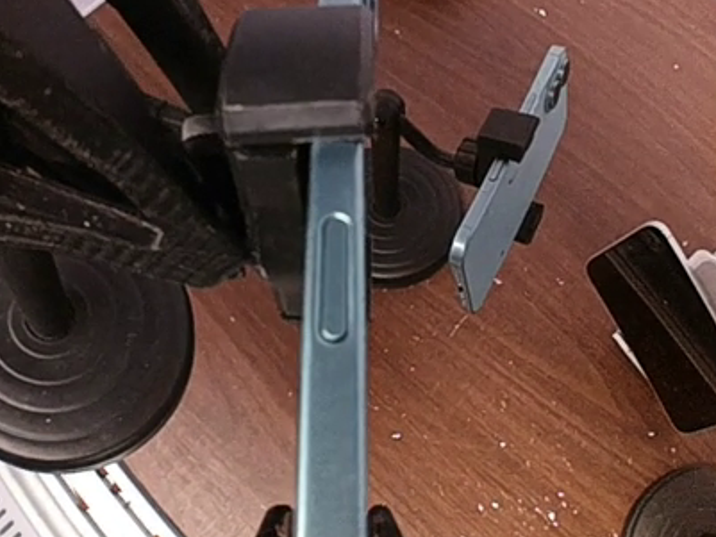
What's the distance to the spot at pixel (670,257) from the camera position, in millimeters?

343

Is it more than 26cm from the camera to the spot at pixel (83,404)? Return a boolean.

false

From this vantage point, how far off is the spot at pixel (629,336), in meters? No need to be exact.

0.39

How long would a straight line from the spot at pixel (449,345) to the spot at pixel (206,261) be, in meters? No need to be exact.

0.33

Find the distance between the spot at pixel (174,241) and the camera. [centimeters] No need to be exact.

10

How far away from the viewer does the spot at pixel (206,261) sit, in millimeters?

109

